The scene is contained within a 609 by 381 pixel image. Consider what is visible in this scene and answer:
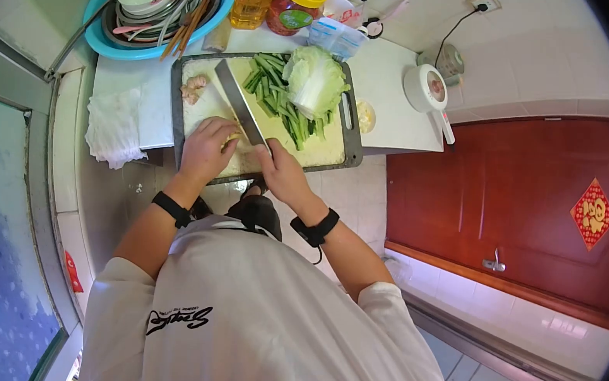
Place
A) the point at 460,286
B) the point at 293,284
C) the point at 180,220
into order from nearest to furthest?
the point at 293,284
the point at 180,220
the point at 460,286

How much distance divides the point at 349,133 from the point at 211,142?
0.325 m

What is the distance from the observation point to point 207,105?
1.375 feet

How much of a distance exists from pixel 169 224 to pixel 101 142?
0.774ft

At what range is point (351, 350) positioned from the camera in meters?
0.214

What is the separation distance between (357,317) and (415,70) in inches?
37.97

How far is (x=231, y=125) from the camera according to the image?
0.419 m

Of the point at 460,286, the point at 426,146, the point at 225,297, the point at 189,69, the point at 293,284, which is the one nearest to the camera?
the point at 225,297

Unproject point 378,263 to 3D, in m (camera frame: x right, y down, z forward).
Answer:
(0.131, 0.126, 0.389)

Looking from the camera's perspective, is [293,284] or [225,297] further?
[293,284]

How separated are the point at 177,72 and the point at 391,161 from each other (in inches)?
59.33

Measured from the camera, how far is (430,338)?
969 mm

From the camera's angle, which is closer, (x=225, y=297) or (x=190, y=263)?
(x=225, y=297)

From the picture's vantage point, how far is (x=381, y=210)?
1.604 metres

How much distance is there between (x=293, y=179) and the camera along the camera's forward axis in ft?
1.279

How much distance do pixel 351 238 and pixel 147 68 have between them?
520mm

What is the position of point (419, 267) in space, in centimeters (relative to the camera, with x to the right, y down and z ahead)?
(76.7, 48.9, 137.8)

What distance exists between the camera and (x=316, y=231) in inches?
15.85

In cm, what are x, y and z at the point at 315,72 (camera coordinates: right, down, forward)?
(2.6, -23.2, 42.8)

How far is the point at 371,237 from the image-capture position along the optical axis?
1.617 metres

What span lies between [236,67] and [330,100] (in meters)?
0.209

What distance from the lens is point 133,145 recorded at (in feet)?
1.207

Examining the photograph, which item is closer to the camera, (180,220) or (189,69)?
(180,220)
